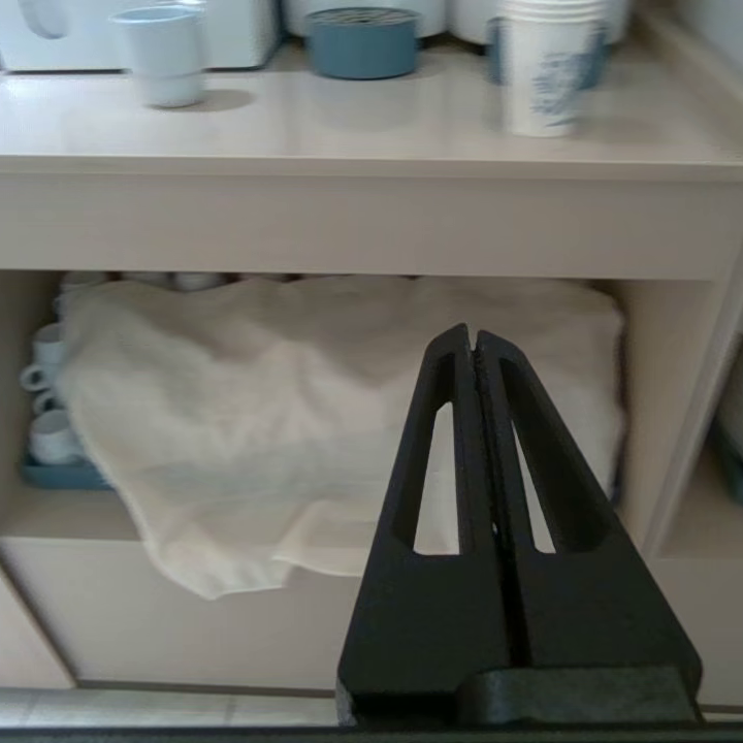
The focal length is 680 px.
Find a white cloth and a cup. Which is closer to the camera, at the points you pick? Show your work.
White cloth: pixel (236, 385), depth ≈ 81.3 cm
Cup: pixel (159, 32), depth ≈ 57.5 cm
Comparison: 57.5 < 81.3
Closer to the camera: cup
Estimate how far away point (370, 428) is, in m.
0.80
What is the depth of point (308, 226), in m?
0.56
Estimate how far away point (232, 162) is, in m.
0.52
